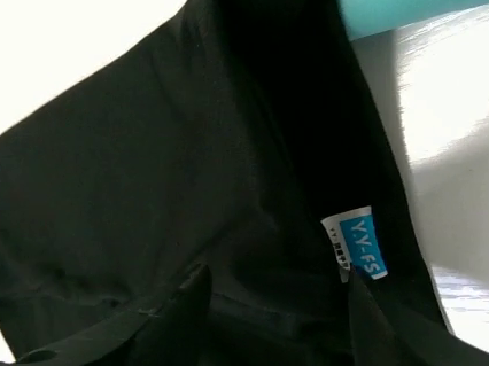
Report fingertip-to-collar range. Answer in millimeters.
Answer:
approx 51 millimetres
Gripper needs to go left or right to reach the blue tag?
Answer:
Should be right.
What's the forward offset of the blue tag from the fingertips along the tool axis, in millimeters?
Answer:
The blue tag is 8 millimetres ahead.
